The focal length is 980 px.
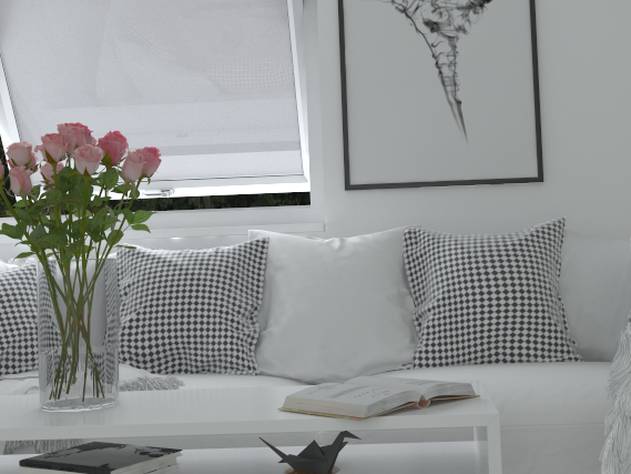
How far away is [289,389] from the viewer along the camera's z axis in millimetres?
2227

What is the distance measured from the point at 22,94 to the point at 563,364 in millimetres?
2459

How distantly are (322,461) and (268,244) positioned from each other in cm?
136

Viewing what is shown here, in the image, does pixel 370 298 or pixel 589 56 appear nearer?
pixel 370 298

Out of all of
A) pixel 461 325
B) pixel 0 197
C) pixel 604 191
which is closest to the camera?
pixel 461 325

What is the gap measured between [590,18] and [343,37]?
2.97 ft

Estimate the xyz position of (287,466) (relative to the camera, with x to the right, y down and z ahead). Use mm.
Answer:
(-56, 475, 2064)

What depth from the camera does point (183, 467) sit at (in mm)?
2106

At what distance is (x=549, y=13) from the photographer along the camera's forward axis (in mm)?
3531

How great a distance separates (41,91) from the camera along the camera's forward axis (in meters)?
4.03

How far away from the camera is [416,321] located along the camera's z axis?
3069 mm

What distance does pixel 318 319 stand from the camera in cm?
301

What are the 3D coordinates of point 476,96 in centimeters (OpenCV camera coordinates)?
(59, -51, 354)

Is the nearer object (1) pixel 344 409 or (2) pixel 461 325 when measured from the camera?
(1) pixel 344 409

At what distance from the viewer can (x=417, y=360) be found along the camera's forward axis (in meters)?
2.94

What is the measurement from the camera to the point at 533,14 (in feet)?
11.5

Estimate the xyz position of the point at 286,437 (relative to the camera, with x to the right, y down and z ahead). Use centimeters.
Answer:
(-7, 51, 253)

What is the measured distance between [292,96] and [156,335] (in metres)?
1.30

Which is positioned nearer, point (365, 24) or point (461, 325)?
point (461, 325)

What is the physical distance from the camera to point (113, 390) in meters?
2.09

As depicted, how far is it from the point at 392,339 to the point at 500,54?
1.20 metres

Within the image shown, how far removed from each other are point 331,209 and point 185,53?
2.96 ft

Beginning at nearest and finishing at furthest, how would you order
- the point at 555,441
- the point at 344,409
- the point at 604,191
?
the point at 344,409, the point at 555,441, the point at 604,191
